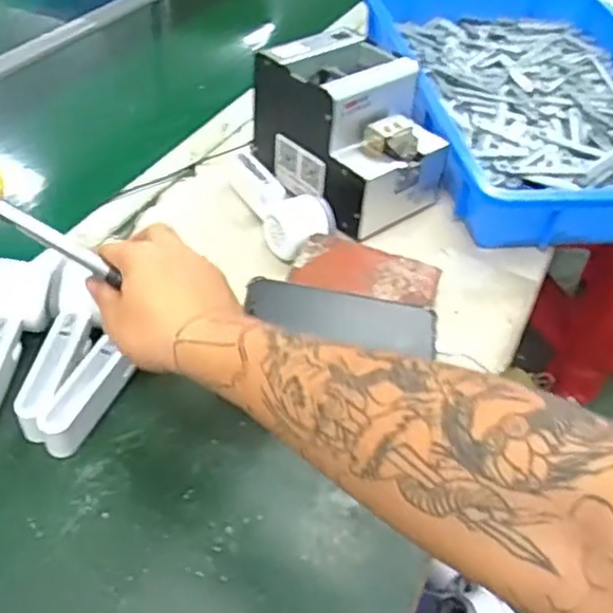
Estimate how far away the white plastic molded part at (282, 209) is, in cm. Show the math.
Edges: (237, 153), (304, 244)
True span ≈ 11.9 cm
Apparent span = √((304 − 237)² + (244 − 153)²) = 113 px
Focal length ≈ 690 px
Depth = focal length × true span / apparent span = 690 × 11.9 / 113 = 72.7 cm
